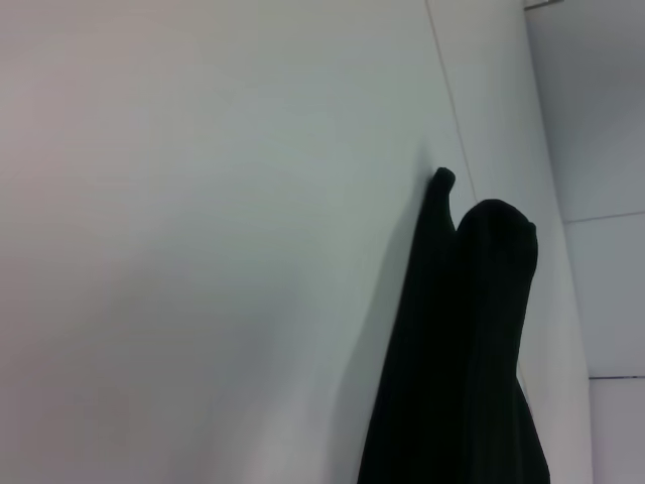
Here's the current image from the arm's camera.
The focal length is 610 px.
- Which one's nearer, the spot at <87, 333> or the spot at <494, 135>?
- the spot at <87, 333>
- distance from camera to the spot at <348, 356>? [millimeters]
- ~214 millimetres
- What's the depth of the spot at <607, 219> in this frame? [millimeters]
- ~1052 millimetres
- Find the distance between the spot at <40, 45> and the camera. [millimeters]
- ~110 millimetres
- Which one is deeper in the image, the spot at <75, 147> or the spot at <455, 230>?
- the spot at <455, 230>
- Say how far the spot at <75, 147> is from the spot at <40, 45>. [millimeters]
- ~18 millimetres
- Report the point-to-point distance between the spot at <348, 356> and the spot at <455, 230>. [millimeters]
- ~152 millimetres
